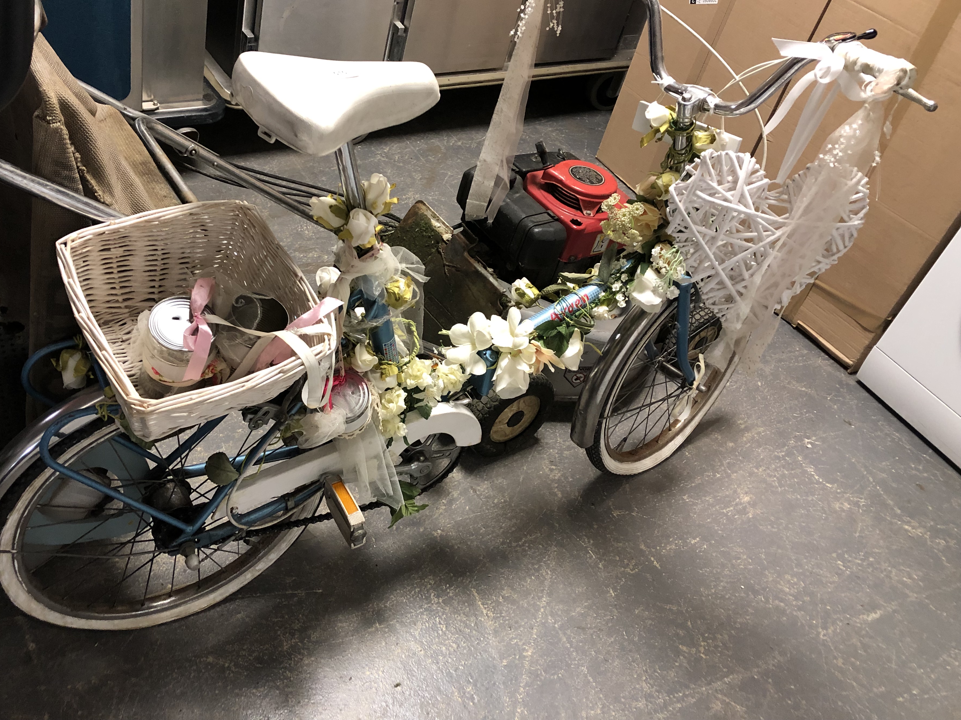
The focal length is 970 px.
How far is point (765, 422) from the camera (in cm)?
214.6
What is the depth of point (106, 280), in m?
1.276
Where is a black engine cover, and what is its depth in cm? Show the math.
Position in the image: (522, 225)
Edge pixels: (515, 158), (539, 288)
Apparent size = √((539 − 515)² + (288 − 158)²) = 132 px
Physical size ≈ 25.7 cm
Depth = focal length × physical size ÷ apparent size = 970 × 25.7 ÷ 132 = 188.9 cm
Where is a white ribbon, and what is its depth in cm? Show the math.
Position in the image: (847, 76)
Edge pixels: (765, 134), (880, 52)
Apparent size = √((880 − 765)² + (134 − 52)²) = 141 px
Physical size ≈ 18.4 cm
Depth = focal length × physical size ÷ apparent size = 970 × 18.4 ÷ 141 = 126.6 cm
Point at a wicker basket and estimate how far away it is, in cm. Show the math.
Position in the image: (165, 272)
Edge pixels: (58, 263), (334, 342)
Apparent size = √((334 − 58)² + (342 − 263)²) = 287 px
Physical size ≈ 38.1 cm
Depth = focal length × physical size ÷ apparent size = 970 × 38.1 ÷ 287 = 128.8 cm
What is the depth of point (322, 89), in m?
1.162
